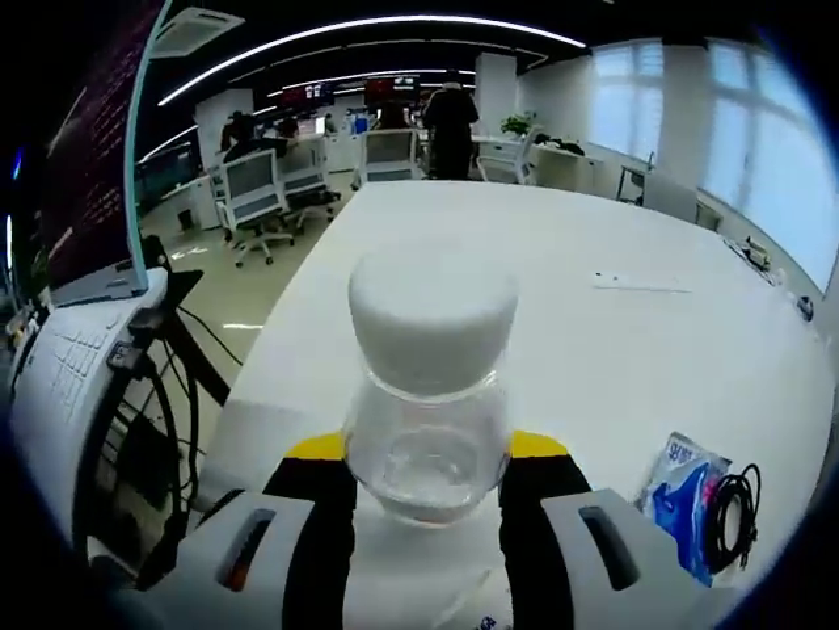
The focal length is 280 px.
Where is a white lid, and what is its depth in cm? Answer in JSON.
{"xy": [431, 319], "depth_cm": 5.2}
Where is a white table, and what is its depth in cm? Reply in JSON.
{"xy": [629, 341], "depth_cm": 26.7}
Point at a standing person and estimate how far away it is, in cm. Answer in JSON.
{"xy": [450, 126], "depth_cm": 205.8}
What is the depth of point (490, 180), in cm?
224.1
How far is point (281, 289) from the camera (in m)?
1.73
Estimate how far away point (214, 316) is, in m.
1.52
